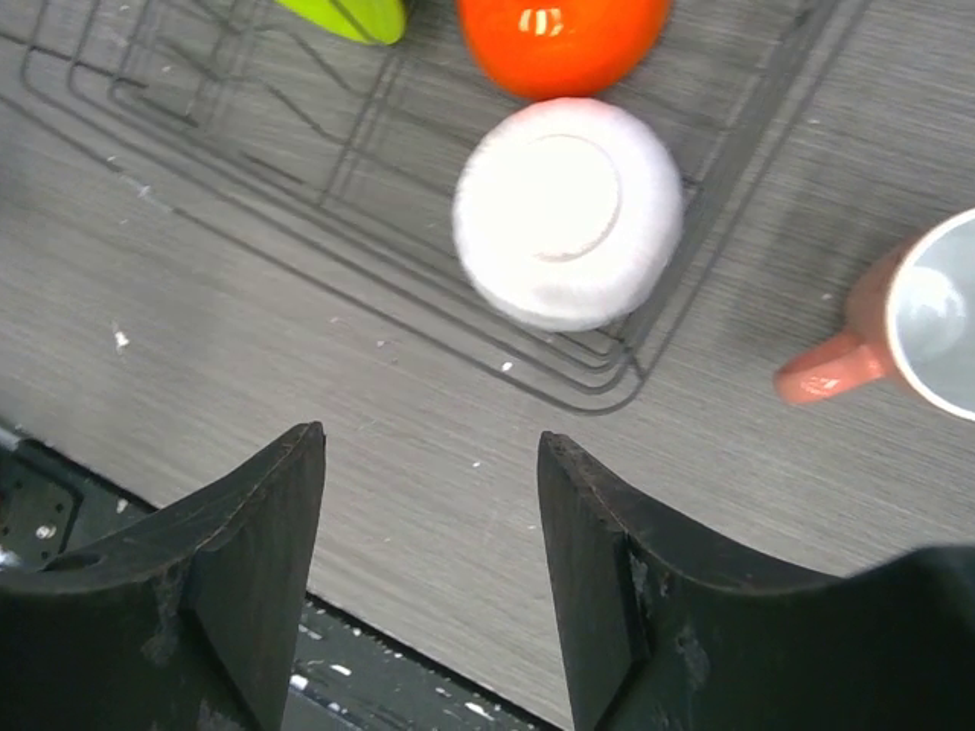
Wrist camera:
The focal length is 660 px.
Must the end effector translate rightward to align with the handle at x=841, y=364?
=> Yes.
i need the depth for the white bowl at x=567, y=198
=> About 286 mm.
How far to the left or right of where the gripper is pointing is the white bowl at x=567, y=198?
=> 58 mm right.
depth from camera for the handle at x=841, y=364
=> About 270 mm.
